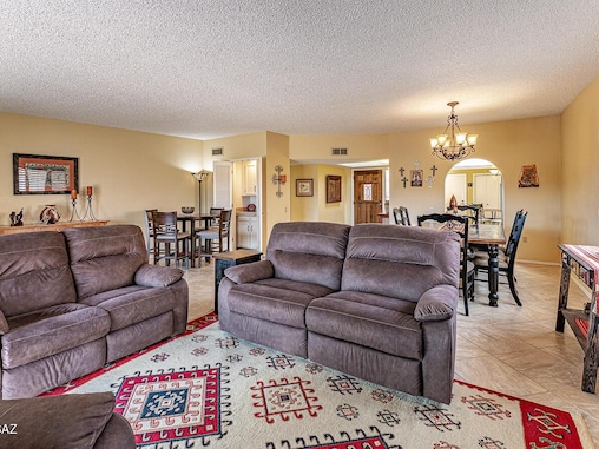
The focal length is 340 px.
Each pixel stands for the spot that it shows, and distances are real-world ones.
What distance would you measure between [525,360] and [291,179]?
8.15 m

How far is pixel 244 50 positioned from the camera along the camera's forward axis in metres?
3.17

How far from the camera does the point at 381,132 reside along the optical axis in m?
7.37

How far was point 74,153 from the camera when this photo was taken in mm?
6057

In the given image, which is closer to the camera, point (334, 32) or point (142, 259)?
point (334, 32)

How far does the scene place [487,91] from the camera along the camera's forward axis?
4422 millimetres

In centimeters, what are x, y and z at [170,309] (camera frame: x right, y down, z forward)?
(-110, 73, 295)

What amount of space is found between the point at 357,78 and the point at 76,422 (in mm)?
3903

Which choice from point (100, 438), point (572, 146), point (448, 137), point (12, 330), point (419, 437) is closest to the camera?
point (100, 438)

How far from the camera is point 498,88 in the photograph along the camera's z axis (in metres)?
4.33

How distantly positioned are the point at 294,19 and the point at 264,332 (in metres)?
2.44

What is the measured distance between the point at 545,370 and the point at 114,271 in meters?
3.51

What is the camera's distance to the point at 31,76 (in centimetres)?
377

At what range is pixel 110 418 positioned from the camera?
3.76 ft

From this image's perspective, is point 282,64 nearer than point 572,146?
Yes

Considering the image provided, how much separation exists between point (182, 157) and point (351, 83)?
4902 mm

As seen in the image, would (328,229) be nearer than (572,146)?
Yes

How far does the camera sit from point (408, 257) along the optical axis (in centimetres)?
269

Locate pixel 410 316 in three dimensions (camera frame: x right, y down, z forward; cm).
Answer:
(70, 58, 216)

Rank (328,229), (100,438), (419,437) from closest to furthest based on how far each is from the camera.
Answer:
(100,438) → (419,437) → (328,229)

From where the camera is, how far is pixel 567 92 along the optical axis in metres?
4.53

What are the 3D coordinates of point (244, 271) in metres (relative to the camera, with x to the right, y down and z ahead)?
(-0.49, 0.42, 3.08)

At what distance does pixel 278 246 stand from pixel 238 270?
1.72 feet
